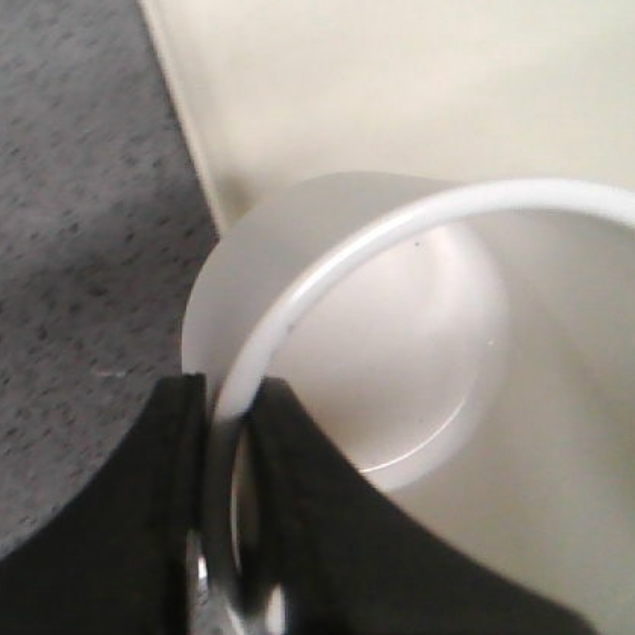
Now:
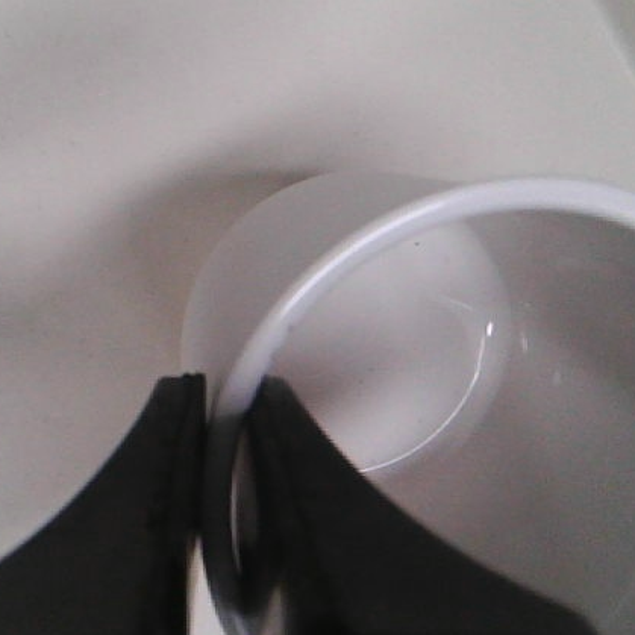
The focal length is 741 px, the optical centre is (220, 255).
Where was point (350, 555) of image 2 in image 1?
on the gripper
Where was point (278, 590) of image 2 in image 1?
on the gripper
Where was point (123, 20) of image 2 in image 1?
out of view
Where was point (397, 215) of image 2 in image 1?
moved
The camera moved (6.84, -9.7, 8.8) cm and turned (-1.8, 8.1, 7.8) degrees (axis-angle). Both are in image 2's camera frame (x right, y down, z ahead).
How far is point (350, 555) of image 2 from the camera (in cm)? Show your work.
Match in image 1: it moves with the camera, so can't triangulate
Depth ~ 7.0 cm
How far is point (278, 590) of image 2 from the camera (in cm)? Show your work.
Match in image 1: it moves with the camera, so can't triangulate
Depth ~ 8.0 cm
